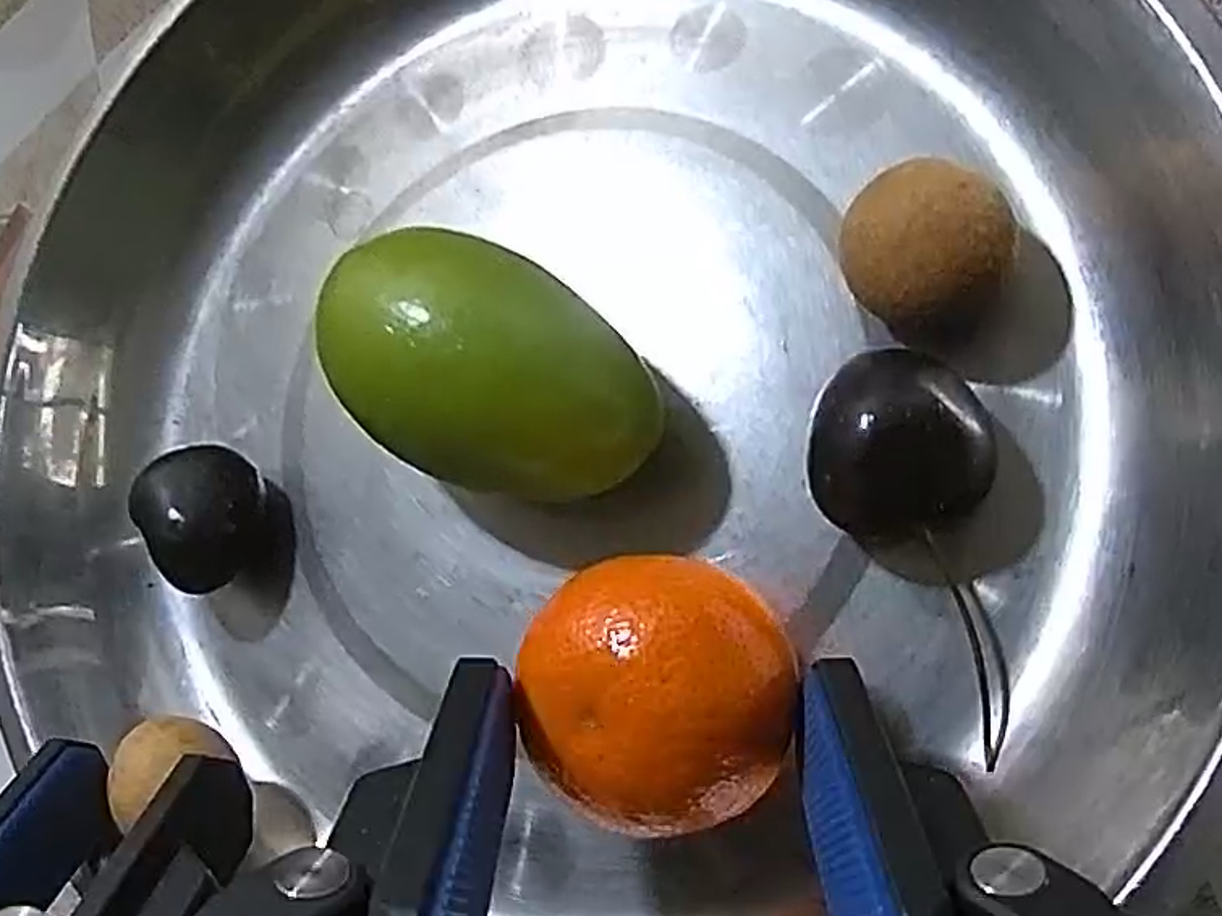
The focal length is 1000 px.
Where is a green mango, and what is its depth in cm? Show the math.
Pixel: (455, 347)
Opposite edges: (321, 288), (650, 452)
Size in pixels = √((650 - 321)² + (452 - 288)²) = 368 px
Actual size ≈ 5.6 cm
Depth = focal length × actual size / size in pixels = 1000 × 5.6 / 368 = 15.2 cm
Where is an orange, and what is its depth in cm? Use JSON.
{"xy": [653, 675], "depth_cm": 11.2}
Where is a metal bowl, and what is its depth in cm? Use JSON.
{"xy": [627, 25], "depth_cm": 17.8}
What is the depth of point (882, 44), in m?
0.161
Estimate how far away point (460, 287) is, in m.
0.140
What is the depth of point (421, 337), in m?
0.140
